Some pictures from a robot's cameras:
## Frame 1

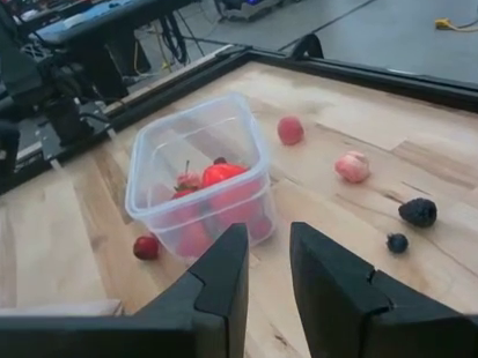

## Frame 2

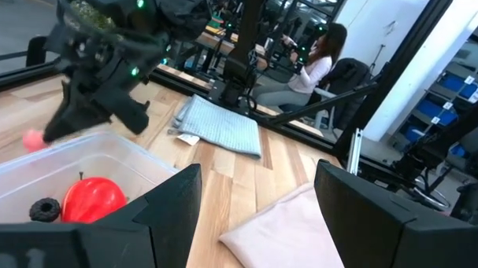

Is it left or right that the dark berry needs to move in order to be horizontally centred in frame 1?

left

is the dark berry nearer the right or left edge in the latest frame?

left

